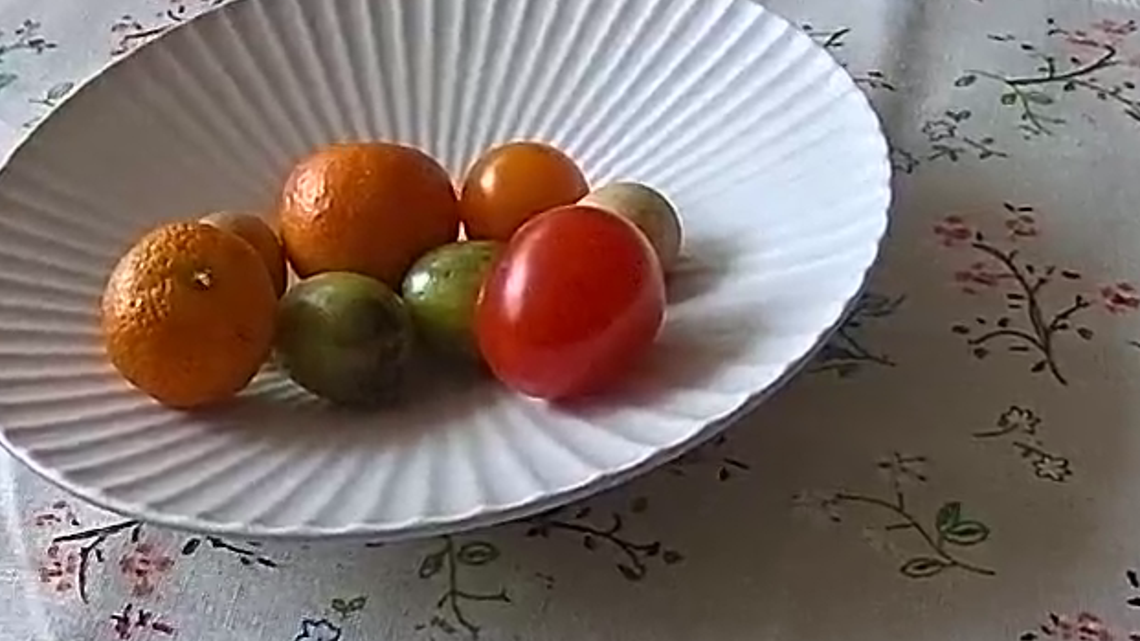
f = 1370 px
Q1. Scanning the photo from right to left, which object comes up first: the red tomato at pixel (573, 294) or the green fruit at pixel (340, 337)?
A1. the red tomato

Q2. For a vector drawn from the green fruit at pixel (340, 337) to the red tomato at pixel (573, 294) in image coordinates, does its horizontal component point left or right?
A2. right

